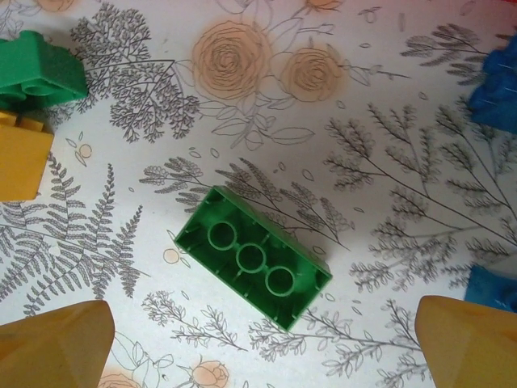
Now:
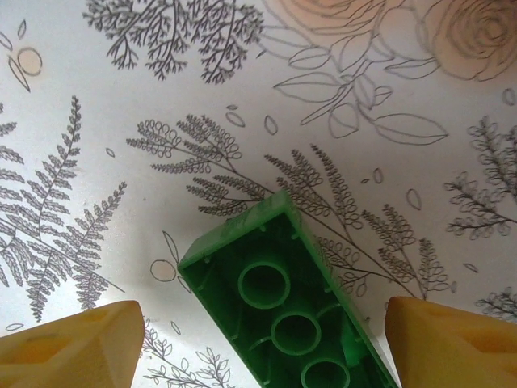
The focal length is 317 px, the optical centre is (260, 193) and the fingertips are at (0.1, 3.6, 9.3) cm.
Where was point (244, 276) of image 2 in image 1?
[210, 233]
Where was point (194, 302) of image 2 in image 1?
[193, 274]
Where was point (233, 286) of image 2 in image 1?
[207, 242]
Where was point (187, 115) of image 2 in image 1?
[169, 158]
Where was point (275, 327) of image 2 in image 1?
[238, 258]
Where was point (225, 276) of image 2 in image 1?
[202, 239]
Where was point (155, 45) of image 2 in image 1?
[147, 126]
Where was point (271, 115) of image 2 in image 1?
[213, 147]
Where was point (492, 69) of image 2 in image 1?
[325, 93]
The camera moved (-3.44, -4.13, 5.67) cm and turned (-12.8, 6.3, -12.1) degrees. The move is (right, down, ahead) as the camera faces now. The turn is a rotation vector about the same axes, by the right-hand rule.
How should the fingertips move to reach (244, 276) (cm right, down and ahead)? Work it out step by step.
Match in image 1: (210, 233)
Lens distortion: small
Corrected for the turn = (210, 233) rotated by (12.8, -6.3, 12.1) degrees = (174, 147)
Shift in y = 147 − 276 = -129 px
Pixels from centre = 147 − 193 = -46 px
Depth = (focal length × move down − pixels from centre × move ahead) / shift = (317 × (-4.13) − (-46) × 5.67) / (-129) = (-1309.21 − (-260.82)) / (-129) = -1048.39 / (-129) = 8.1 cm
Right of the camera = (x − centre x) × depth / focal length = (244 − 260) × 8.1 / 317 = -0.4 cm
Down from the camera = (y − centre y) × depth / focal length = (276 − 193) × 8.1 / 317 = 2.1 cm
From the fingertips = (right, down, depth) − fingertips = (-0.4, 2.1, 8.1) − (0.1, 3.6, 9.3) = (-0.5, -1.5, -1.2) cm
Would the fingertips close on that exact spot? maybe
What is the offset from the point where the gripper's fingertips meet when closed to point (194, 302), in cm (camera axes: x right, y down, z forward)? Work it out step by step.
Match in image 1: (193, 274)
Lens distortion: small
Corrected for the turn = (193, 274) rotated by (12.8, -6.3, 12.1) degrees = (150, 184)
Shift in y = 184 − 302 = -118 px
Pixels from centre = 184 − 193 = -9 px
Depth = (focal length × move down − pixels from centre × move ahead) / shift = (317 × (-4.13) − (-9) × 5.67) / (-118) = (-1309.21 − (-51.03)) / (-118) = -1258.18 / (-118) = 10.7 cm
Right of the camera = (x − centre x) × depth / focal length = (194 − 260) × 10.7 / 317 = -2.2 cm
Down from the camera = (y − centre y) × depth / focal length = (302 − 193) × 10.7 / 317 = 3.7 cm
From the fingertips = (right, down, depth) − fingertips = (-2.2, 3.7, 10.7) − (0.1, 3.6, 9.3) = (-2.3, 0.1, 1.4) cm
Would the fingertips close on that exact spot? maybe
